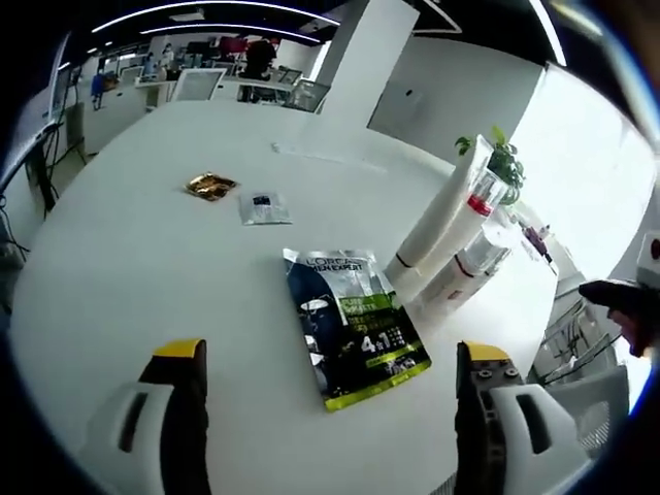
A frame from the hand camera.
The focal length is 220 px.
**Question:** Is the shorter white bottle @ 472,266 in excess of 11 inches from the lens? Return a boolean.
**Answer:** False

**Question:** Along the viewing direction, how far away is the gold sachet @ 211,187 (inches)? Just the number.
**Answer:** 10.4

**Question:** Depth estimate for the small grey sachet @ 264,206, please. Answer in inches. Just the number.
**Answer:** 10.7

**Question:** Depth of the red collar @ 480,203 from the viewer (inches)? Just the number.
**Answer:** 7.9

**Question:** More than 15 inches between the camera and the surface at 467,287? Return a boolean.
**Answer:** False

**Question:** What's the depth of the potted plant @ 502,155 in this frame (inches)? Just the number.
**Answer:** 25.8

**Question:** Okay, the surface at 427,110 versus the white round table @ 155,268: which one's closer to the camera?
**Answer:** white round table @ 155,268

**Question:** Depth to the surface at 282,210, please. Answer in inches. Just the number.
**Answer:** 10.9

